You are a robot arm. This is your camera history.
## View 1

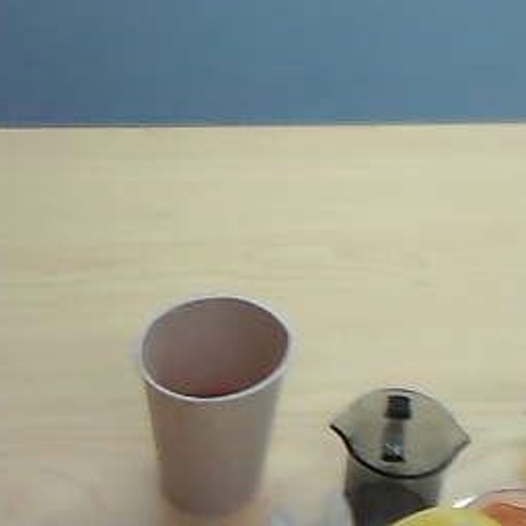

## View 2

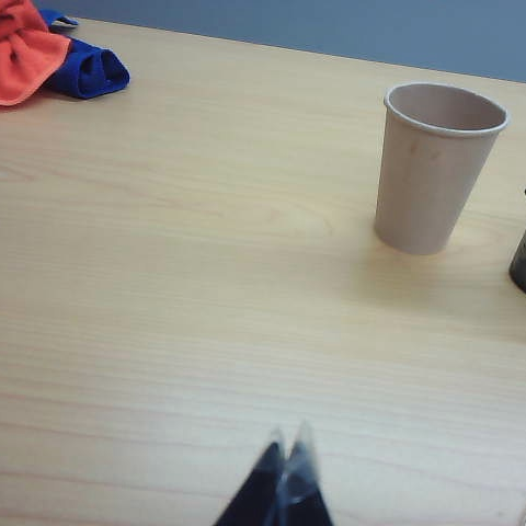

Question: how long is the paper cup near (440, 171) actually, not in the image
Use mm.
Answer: 110

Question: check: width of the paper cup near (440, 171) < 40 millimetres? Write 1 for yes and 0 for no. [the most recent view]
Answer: 0

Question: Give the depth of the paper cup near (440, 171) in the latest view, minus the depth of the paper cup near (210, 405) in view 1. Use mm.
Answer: -133

